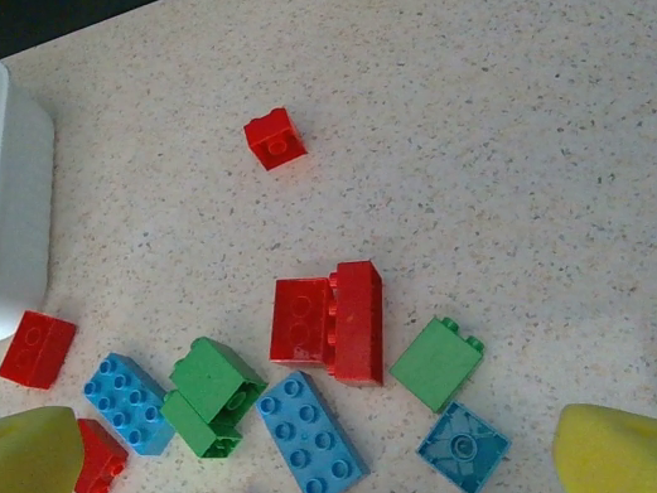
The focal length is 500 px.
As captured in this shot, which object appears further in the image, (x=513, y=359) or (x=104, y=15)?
(x=104, y=15)

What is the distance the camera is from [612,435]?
0.078 m

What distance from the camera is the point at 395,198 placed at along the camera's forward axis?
0.315m

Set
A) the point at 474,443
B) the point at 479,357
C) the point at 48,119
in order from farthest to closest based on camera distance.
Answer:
the point at 48,119, the point at 479,357, the point at 474,443

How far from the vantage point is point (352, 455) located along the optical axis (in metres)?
0.249

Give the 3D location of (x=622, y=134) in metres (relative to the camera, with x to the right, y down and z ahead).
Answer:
(0.169, -0.064, 0.288)

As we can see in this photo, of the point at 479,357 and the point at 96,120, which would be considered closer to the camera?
the point at 479,357

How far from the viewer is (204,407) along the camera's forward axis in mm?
266

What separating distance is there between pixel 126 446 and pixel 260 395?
0.312ft

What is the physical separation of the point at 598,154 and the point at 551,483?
18.0cm

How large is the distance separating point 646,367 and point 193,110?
34.8cm

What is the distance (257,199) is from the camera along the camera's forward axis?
1.132 ft

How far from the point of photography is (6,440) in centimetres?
7.3

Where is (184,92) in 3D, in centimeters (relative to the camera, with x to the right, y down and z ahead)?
(-12.0, -12.8, 40.6)

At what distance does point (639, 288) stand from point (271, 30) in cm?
32.2

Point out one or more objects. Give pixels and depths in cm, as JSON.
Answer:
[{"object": "green brick", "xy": [438, 362], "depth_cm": 25.5}, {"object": "long blue brick", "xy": [312, 438], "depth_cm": 25.6}, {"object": "lone red brick", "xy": [276, 139], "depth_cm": 32.7}]

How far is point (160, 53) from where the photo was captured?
435 millimetres

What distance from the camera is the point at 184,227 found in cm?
35.5
